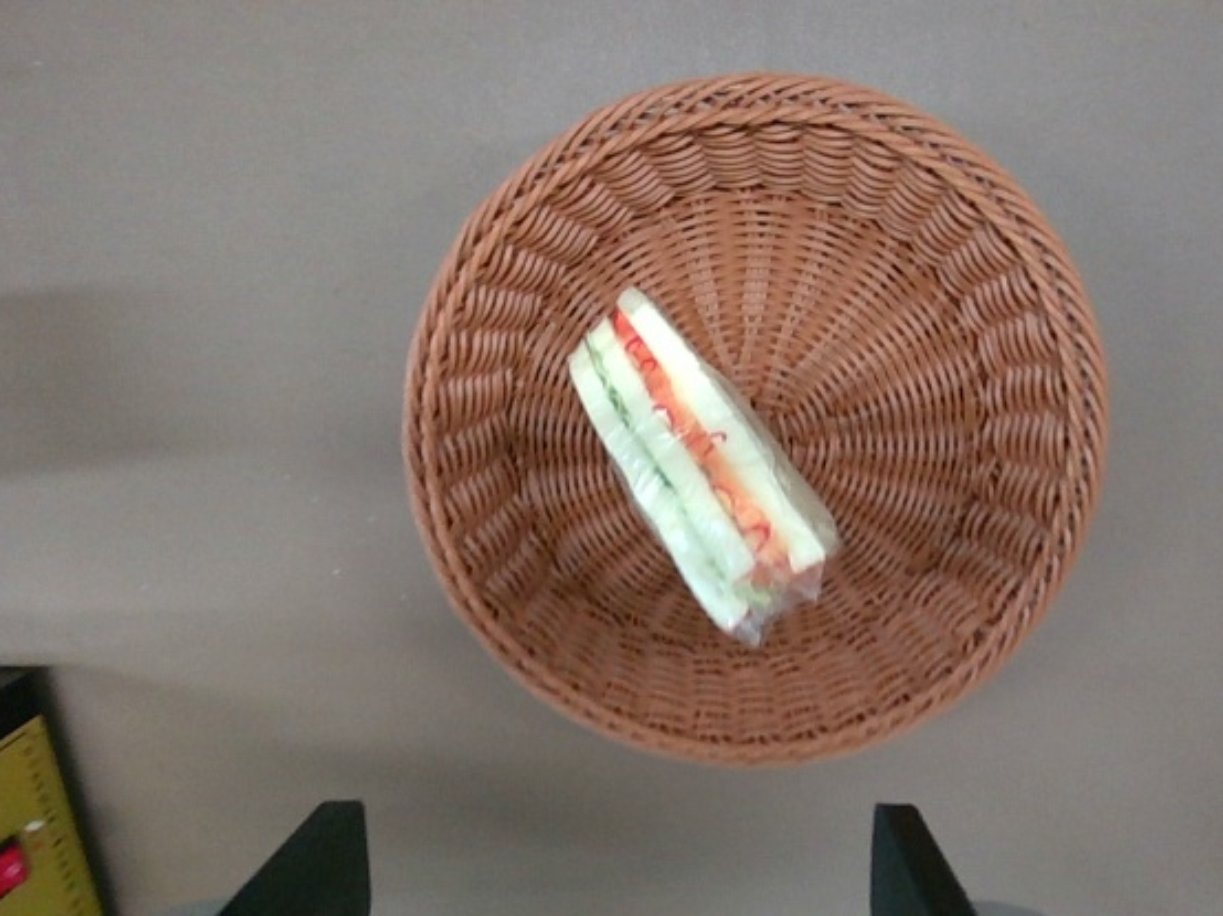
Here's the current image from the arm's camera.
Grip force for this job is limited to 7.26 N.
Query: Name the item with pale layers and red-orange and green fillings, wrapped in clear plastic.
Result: It is a sandwich.
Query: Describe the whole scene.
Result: A round reddish-brown wicker basket sits on a plain grey surface with a wrapped sandwich inside it. Part of a yellow object with a dark edge shows at the lower left. Two dark gripper fingers are visible along the bottom edge.
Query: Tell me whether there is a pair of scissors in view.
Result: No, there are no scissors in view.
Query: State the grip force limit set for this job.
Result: 7.26 N
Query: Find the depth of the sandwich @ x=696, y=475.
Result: Looks like 0.315 m.
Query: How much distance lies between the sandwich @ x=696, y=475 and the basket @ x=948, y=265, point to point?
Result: I get 0.147 m.
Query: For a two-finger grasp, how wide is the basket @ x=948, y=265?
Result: roughly 0.287 m
